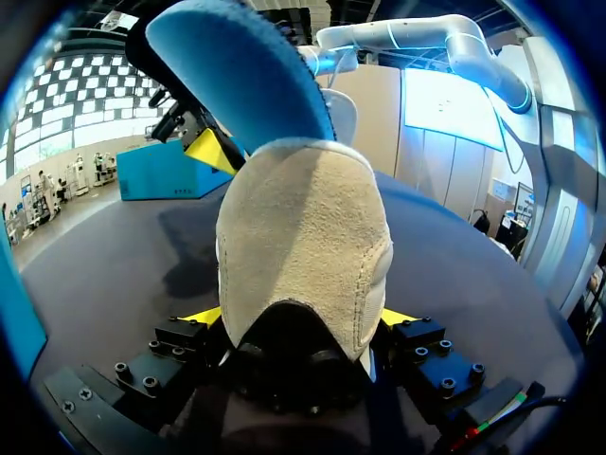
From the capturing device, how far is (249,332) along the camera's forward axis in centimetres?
6.4

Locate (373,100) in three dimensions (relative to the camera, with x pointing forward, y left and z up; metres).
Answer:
(1.722, -0.779, 1.428)

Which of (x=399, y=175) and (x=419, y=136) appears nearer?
(x=419, y=136)

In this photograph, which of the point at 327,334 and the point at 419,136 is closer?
the point at 327,334

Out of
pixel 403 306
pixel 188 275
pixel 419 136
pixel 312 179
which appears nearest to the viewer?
pixel 312 179

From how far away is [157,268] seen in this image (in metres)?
0.176

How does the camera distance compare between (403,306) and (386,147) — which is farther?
(386,147)

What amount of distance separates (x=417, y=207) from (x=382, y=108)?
75.21 inches

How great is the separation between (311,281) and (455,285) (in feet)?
0.670

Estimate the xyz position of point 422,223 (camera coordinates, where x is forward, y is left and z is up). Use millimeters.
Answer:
(337, -234, 17)

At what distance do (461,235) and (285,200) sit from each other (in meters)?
0.387

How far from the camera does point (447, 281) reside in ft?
0.586

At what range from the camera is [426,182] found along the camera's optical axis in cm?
201.0

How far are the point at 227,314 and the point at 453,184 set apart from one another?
2.747m

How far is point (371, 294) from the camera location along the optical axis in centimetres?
6.8

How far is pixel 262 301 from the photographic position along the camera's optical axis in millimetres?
65

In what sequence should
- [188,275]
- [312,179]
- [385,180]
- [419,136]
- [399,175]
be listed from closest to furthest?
1. [312,179]
2. [188,275]
3. [385,180]
4. [419,136]
5. [399,175]

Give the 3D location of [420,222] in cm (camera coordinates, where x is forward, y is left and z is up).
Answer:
(34.0, -23.2, 1.9)

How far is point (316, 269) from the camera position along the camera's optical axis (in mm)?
64

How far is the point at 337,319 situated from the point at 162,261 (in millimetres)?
214

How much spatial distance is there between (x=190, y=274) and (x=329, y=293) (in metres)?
0.166

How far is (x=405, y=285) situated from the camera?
17.6 centimetres

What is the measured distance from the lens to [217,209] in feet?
1.154
